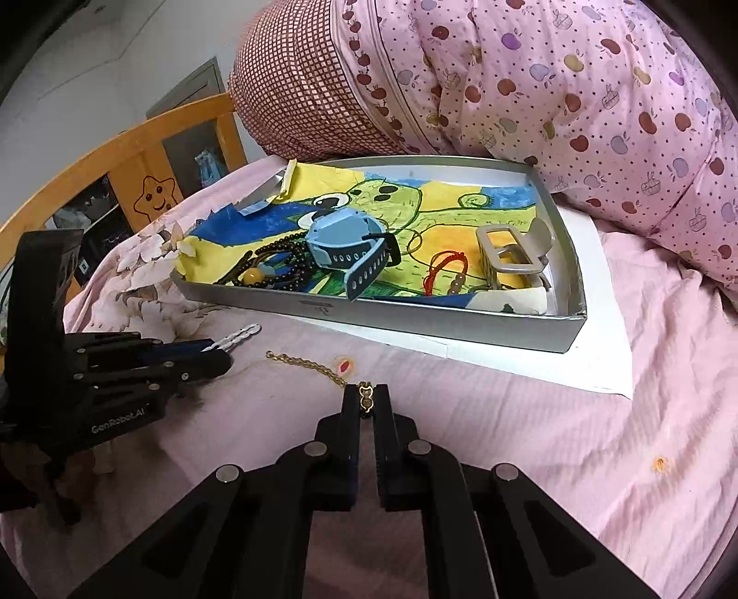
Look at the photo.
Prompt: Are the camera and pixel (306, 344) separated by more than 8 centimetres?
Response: yes

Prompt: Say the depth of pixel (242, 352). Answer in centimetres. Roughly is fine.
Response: 19 centimetres

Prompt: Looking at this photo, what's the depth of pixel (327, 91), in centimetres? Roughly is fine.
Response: 29 centimetres

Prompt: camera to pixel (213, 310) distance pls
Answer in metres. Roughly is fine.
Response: 0.22 metres

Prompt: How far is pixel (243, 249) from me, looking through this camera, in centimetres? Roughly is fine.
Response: 29 centimetres

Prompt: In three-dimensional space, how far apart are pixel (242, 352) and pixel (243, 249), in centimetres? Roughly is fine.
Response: 16 centimetres

